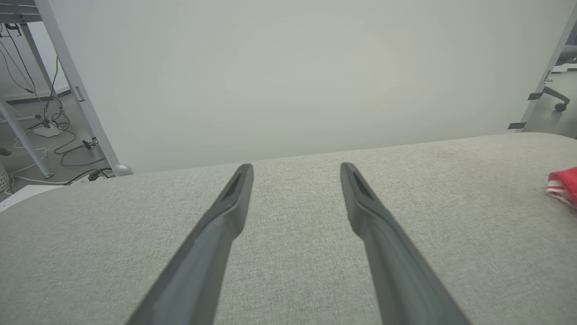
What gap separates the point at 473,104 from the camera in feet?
1.96

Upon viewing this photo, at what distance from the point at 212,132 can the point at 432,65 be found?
571 millimetres

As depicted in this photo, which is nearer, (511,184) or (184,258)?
(184,258)

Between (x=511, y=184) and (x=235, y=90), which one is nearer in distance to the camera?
(x=511, y=184)

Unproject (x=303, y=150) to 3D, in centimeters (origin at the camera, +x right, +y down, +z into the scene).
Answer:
(4.0, -1.0, 62.0)

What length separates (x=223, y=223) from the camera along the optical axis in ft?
0.24

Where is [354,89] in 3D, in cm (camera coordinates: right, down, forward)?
(16.1, -16.1, 54.1)

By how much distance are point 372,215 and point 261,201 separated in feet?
0.67

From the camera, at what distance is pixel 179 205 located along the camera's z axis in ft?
0.88

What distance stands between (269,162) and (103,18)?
1.461 feet

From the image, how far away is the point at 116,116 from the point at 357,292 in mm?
622

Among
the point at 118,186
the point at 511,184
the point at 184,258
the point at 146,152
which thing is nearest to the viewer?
the point at 184,258

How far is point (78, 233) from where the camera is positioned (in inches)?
9.17

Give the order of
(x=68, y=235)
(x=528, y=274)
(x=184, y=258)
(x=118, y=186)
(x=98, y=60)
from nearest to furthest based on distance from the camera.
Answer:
(x=184, y=258) → (x=528, y=274) → (x=68, y=235) → (x=118, y=186) → (x=98, y=60)

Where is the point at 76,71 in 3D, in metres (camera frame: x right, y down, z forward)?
(-0.466, -0.183, 0.459)

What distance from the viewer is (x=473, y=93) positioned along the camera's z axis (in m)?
0.58

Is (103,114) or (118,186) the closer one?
(118,186)

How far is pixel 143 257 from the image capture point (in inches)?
8.01

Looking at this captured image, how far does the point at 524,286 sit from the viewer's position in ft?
0.55

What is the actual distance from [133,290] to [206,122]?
426mm

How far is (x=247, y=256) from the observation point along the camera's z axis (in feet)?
0.66

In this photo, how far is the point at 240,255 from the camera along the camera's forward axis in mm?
202

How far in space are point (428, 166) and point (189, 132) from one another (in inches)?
20.61
